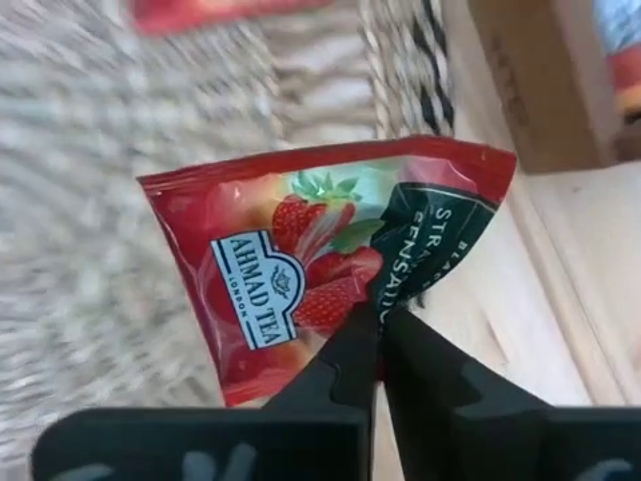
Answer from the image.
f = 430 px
what is distance of the red sachet at x=323, y=254 to the camera
=> 3.9 in
What's the z-distance of the surface at x=63, y=242 from the camera?
=> 6.1 in
depth of the surface at x=546, y=332
=> 6.3 in
